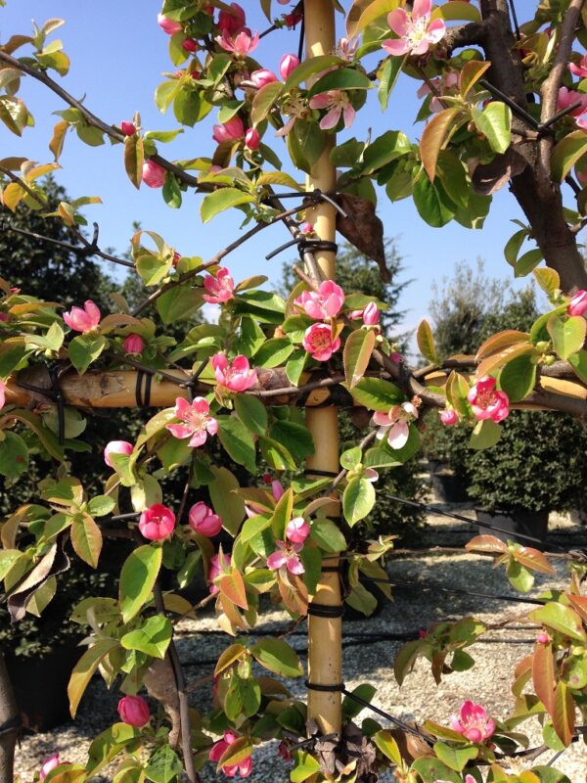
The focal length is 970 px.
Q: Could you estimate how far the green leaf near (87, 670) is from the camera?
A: 80.2 cm
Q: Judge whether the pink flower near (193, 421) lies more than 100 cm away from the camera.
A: no
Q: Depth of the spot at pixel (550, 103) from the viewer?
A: 84.1 cm
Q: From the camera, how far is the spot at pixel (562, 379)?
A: 83.0 cm
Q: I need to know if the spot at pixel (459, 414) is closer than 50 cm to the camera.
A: no
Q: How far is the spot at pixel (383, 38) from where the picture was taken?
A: 78.7 cm
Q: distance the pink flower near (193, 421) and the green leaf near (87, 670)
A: 22.4 cm
